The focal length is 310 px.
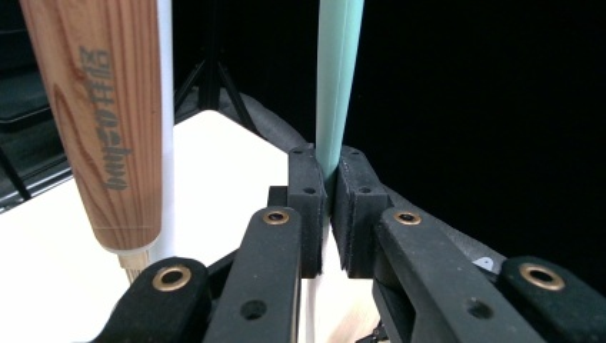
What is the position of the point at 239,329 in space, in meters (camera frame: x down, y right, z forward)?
(0.024, -0.010, 0.047)

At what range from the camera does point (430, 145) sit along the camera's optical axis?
0.949 metres

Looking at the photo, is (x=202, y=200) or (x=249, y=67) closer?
(x=202, y=200)

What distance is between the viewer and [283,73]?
4.653ft

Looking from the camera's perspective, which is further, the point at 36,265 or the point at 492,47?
the point at 492,47

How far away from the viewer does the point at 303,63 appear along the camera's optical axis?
132.5 centimetres

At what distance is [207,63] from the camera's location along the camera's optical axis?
1.469 metres

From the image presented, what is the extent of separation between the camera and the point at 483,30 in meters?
0.730

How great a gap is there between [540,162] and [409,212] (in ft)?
3.031

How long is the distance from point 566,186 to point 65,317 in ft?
3.426

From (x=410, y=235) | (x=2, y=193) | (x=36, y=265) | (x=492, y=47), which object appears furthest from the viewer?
(x=2, y=193)

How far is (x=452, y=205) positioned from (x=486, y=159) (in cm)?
19.8

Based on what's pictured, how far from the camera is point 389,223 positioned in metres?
0.074

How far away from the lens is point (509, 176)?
0.852 meters

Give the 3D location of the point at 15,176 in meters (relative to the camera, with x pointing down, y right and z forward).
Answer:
(0.014, -0.830, 0.888)

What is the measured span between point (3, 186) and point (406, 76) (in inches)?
55.32

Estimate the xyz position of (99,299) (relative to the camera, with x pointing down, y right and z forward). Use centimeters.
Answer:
(14.9, -23.8, 35.9)

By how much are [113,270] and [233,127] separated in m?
0.350

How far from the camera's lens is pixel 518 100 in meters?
0.754

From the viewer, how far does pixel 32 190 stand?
108.9 centimetres

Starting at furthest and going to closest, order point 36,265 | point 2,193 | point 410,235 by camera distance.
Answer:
point 2,193
point 36,265
point 410,235

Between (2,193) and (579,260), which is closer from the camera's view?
(579,260)

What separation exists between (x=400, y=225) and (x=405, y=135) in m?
0.968
